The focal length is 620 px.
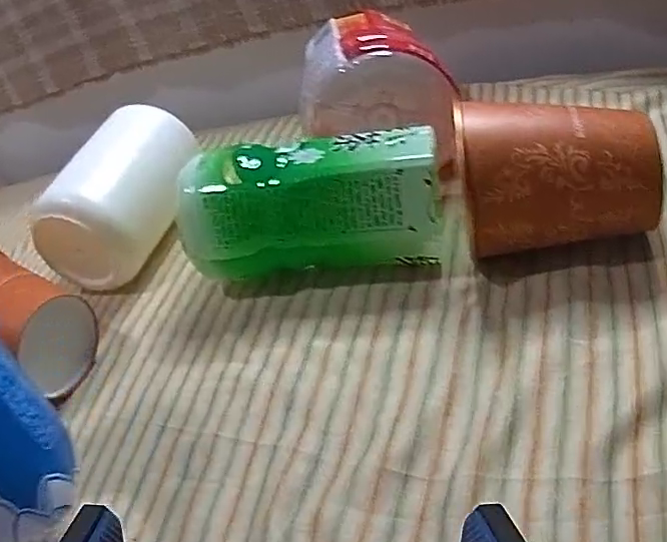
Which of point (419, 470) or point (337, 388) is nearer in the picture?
point (419, 470)

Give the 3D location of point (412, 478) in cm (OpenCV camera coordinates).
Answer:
(2.7, 7.0, 20.1)

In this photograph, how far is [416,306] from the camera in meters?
0.27

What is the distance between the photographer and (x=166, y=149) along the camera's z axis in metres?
0.34

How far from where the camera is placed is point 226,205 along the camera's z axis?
0.27m

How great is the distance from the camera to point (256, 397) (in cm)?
24.8

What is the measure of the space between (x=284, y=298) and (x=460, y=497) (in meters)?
0.14

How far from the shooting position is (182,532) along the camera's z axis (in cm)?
20.8

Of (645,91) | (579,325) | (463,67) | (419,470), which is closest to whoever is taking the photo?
(419,470)

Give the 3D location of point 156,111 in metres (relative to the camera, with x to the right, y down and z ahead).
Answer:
(-0.103, -0.097, 0.348)

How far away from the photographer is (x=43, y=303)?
256 mm

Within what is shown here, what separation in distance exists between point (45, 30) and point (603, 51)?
0.42 metres

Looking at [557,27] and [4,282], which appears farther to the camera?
[557,27]

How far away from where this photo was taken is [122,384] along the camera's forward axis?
0.906 feet

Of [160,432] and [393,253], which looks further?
[393,253]

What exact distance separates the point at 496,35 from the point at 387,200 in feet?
0.70

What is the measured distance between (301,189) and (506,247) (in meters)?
0.09

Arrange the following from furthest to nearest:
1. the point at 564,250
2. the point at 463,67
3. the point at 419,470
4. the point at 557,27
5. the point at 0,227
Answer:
the point at 0,227, the point at 463,67, the point at 557,27, the point at 564,250, the point at 419,470

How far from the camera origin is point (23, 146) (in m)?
0.53

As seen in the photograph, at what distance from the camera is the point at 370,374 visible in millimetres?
243

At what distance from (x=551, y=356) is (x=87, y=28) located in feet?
1.36

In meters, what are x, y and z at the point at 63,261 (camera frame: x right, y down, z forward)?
(-0.149, -0.008, 0.319)

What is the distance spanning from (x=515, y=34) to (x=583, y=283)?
224 mm
